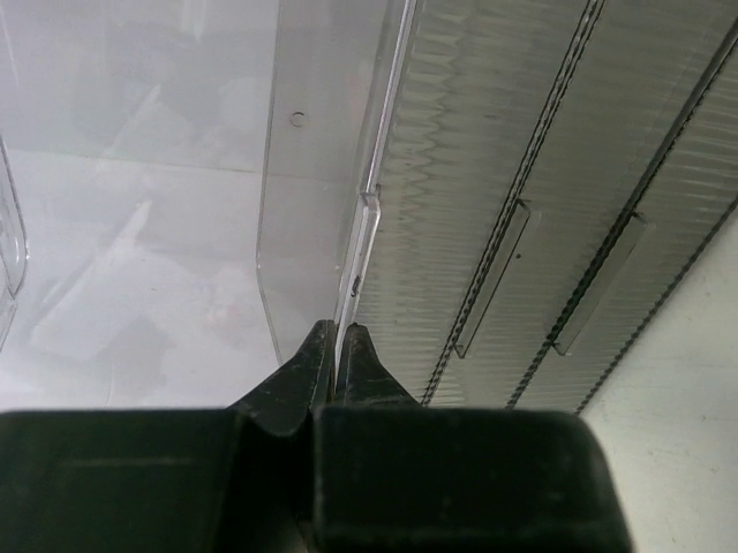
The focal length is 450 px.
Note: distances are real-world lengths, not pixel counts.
Between the spot at pixel (x=121, y=446) and the spot at pixel (x=646, y=150), the distance is 18.0 cm.
The Euclidean distance from the spot at pixel (x=517, y=368) to the spot at pixel (x=682, y=229) measures 8.8 cm.
Looking through the camera, the spot at pixel (x=629, y=372) is about 22.9 cm away.
Of the spot at pixel (x=646, y=150) and the spot at pixel (x=665, y=343), the one nearer the lens is the spot at pixel (x=646, y=150).
Judging by eye, the spot at pixel (x=682, y=229) is 18.2 cm from the camera.
